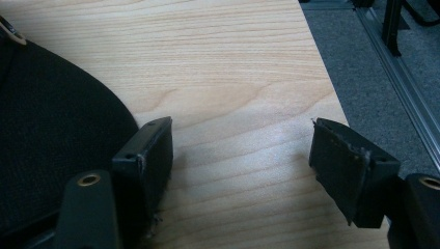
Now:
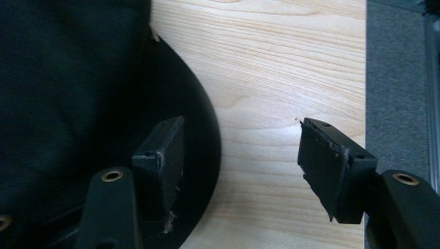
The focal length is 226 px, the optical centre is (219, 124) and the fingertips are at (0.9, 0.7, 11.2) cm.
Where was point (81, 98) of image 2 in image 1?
out of view
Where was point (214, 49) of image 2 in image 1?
[124, 50]
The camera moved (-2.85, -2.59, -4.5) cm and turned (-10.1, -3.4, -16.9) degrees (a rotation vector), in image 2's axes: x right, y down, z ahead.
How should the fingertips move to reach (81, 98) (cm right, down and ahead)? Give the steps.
Match in image 1: out of view, so can't triangulate
Depth ≈ 13.6 cm
Right of the camera = (x - centre x) × depth / focal length = (81 - 219) × 13.6 / 226 = -8.3 cm
Down from the camera = (y - centre y) × depth / focal length = (98 - 124) × 13.6 / 226 = -1.6 cm
From the fingertips = (right, down, depth) - fingertips = (-8.3, -1.6, 13.6) - (0.9, 0.7, 11.2) = (-9.2, -2.3, 2.4) cm
Between the fingers? no
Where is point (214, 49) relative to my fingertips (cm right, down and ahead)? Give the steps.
Match in image 1: (124, 50)
Lens distortion: small
Without the rotation = (124, 50) rotated by (10.1, 3.4, 16.9) degrees = (165, -20)
Parallax in y = -20 - 49 = -69 px
Pixels from centre = -20 - 124 = -144 px
Depth = (focal length × move down - pixels from centre × move ahead) / parallax = (226 × (-2.59) - (-144) × (-4.5)) / (-69) = (-585.34 - 648) / (-69) = -1233.34 / (-69) = 17.9 cm
Right of the camera = (x - centre x) × depth / focal length = (214 - 219) × 17.9 / 226 = -0.4 cm
Down from the camera = (y - centre y) × depth / focal length = (49 - 124) × 17.9 / 226 = -5.9 cm
From the fingertips = (right, down, depth) - fingertips = (-0.4, -5.9, 17.9) - (0.9, 0.7, 11.2) = (-1.3, -6.6, 6.7) cm
Between the fingers? no
